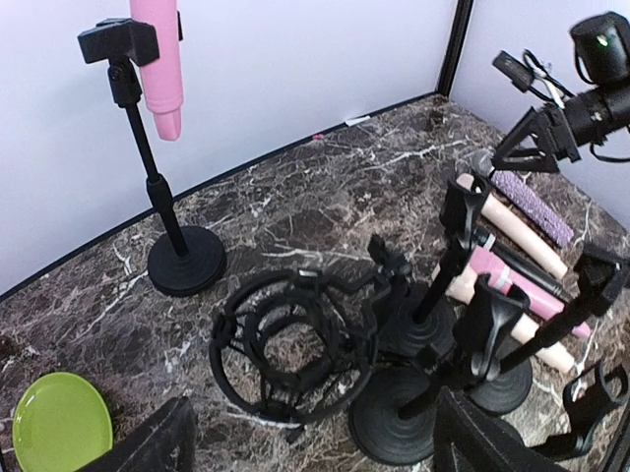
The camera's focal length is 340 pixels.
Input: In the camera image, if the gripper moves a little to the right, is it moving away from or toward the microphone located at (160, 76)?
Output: Away from
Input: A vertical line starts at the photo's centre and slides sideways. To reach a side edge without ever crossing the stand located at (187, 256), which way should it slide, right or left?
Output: Right
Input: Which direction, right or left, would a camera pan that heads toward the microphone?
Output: Left
